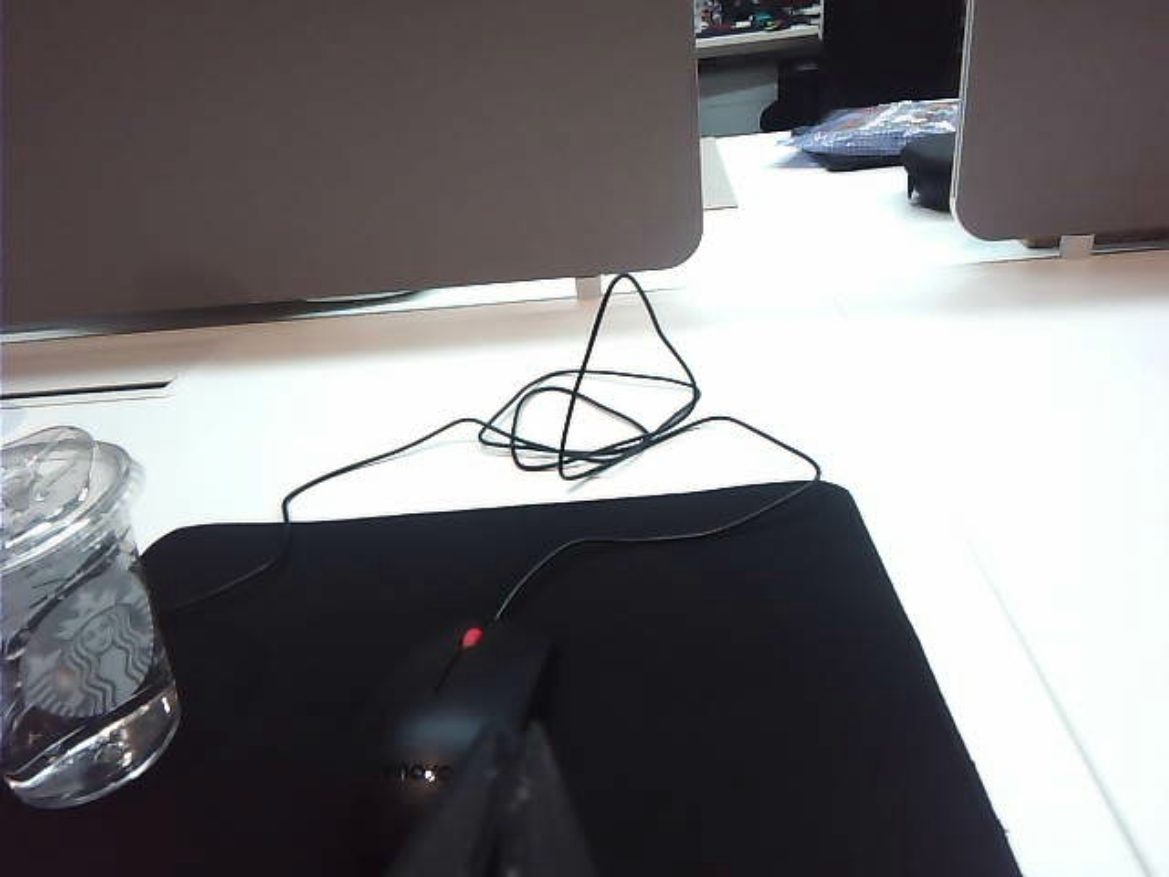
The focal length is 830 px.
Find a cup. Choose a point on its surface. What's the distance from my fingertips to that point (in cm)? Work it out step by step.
Where the fingertips would meet: at (517, 759), depth: about 9.6 cm
Cup: at (86, 684), depth: about 27.5 cm
Forward = object depth - fingertip depth = 27.5 - 9.6 = 17.9 cm
Right of the fingertips: about -15.8 cm
Down from the fingertips: about 4.5 cm
Total distance = sqrt(forward^2 + right^2 + down^2) = sqrt(17.9^2 + (-15.8)^2 + 4.5^2) = 24.3 cm
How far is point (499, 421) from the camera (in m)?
0.535
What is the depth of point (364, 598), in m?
0.378
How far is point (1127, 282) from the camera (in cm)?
63.3
